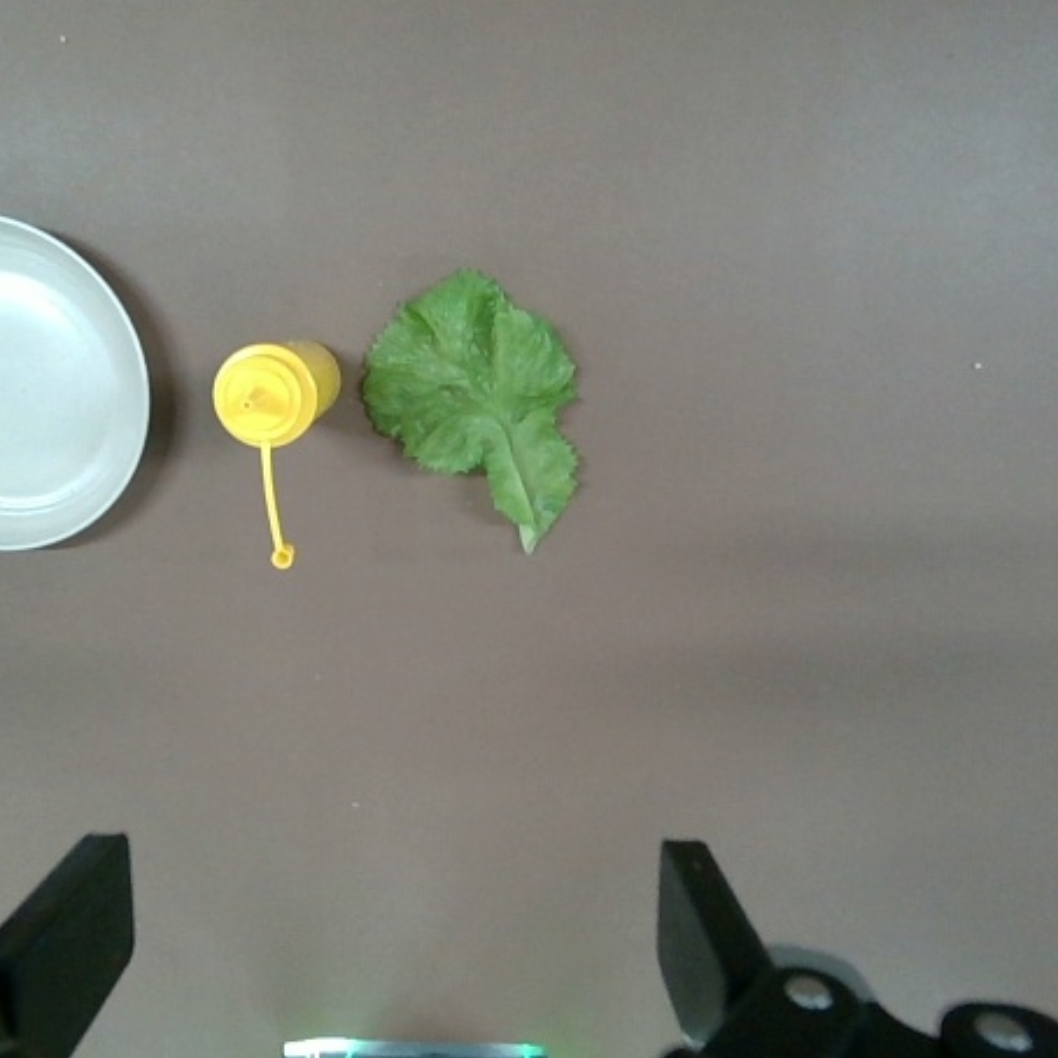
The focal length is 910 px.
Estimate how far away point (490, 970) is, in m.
0.648
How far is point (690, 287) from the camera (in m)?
0.535
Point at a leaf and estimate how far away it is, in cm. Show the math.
Location: (469, 376)
Opposite edges: (393, 320), (573, 467)
Size in the image = √((573 − 393)² + (467 − 320)²) = 232 px
Real size ≈ 14.0 cm
Distance from the camera = focal length × real size / size in the image = 910 × 14.0 / 232 = 54.9 cm
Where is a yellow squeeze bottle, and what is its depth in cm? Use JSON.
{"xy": [273, 388], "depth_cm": 40.3}
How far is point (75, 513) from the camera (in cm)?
55.5
